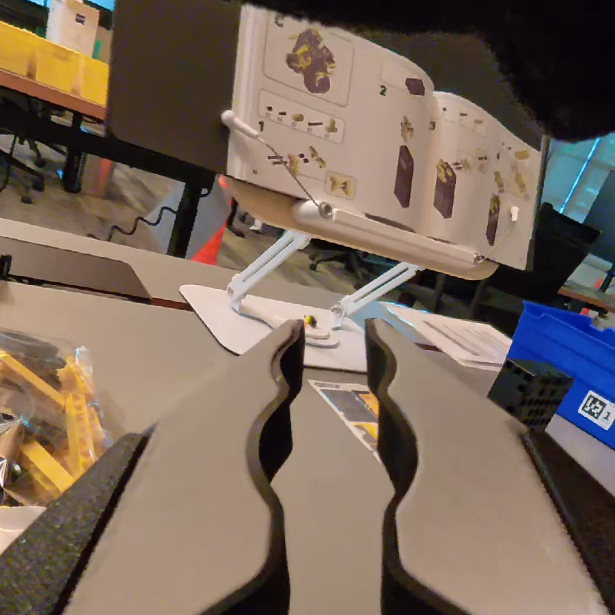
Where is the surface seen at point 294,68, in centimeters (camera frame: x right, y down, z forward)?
(-0.7, -16.5, 42.1)

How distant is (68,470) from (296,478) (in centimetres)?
13.4

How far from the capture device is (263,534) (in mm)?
73

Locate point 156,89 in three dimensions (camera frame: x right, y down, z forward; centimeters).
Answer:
(-9.1, -13.0, 36.9)

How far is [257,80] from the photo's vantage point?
40.6 centimetres

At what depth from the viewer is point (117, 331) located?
440 millimetres

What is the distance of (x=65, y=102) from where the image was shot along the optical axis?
1551 mm

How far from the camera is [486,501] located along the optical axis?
7.7cm

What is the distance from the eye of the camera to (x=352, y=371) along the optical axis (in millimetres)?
536

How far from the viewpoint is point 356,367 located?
1.770ft

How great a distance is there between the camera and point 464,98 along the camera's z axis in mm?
516

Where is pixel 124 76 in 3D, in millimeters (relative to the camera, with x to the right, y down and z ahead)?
(-107, -133, 357)

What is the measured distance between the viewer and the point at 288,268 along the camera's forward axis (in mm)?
4318
